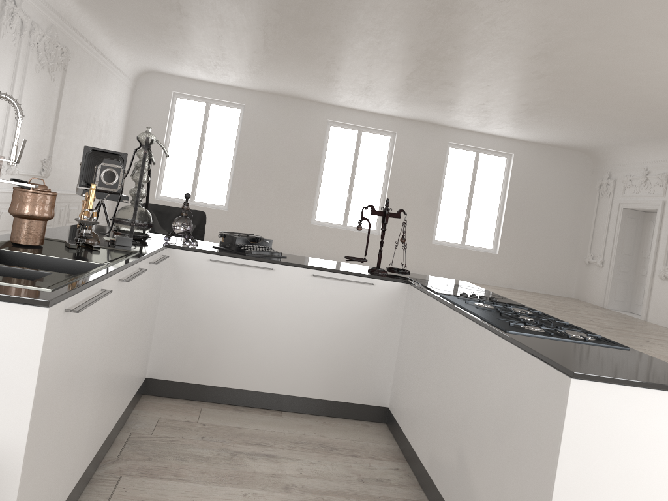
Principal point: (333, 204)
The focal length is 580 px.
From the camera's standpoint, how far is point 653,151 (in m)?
12.7

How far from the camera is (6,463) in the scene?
1.48 m

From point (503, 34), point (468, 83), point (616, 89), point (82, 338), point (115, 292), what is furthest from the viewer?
point (468, 83)

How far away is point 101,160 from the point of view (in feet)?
22.0

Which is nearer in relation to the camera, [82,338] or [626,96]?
[82,338]

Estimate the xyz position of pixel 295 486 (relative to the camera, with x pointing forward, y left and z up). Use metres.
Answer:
(2.56, 0.17, -1.25)

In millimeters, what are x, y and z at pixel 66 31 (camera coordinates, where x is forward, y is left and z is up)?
(8957, 4160, 2683)

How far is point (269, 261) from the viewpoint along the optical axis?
3429 mm

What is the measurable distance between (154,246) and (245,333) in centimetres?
76

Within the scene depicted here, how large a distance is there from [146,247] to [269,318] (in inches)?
33.7

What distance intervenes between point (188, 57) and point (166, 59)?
78 cm

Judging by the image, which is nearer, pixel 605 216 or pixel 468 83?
pixel 468 83

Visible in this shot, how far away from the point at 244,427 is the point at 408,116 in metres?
11.7

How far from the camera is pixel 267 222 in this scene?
14134 millimetres

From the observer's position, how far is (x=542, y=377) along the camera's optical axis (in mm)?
1827

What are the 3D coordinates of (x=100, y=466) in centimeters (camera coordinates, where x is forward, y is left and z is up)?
(245, 99, -111)

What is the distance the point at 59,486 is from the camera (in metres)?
1.88

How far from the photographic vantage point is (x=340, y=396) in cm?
349

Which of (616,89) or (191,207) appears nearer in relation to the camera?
(616,89)

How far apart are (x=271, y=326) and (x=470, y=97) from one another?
28.5 ft

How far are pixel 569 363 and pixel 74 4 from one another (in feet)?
29.9

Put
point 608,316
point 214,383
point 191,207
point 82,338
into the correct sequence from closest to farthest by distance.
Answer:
1. point 82,338
2. point 214,383
3. point 608,316
4. point 191,207

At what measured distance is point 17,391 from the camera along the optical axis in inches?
58.4
